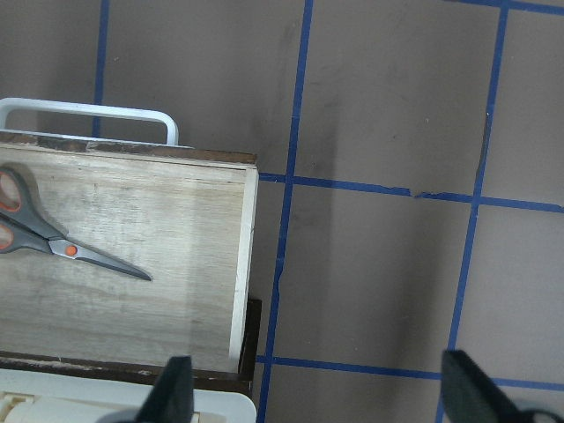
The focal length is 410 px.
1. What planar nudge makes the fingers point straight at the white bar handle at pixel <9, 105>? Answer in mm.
Left by 264 mm, up by 135 mm
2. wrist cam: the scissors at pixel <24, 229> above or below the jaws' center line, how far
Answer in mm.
Up by 19 mm
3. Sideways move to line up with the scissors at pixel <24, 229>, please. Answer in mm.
Left by 267 mm
